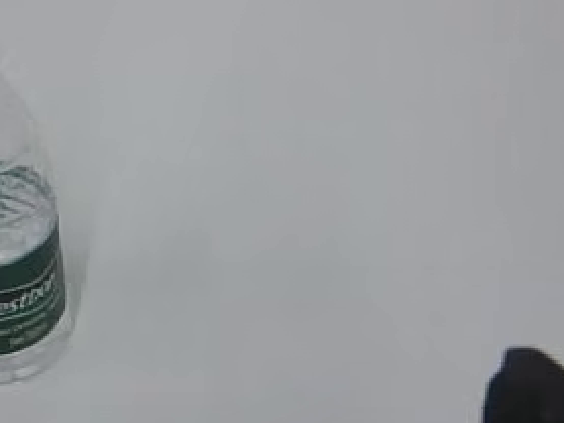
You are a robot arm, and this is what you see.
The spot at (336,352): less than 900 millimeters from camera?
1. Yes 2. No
1.
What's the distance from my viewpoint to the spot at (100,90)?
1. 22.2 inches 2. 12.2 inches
1.
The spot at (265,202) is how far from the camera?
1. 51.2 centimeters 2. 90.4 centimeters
1.
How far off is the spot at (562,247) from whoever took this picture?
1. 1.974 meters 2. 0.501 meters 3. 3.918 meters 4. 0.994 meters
2.
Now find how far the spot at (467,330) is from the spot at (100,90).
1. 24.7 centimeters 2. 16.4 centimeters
1.
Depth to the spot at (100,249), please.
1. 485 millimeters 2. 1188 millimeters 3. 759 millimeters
1.
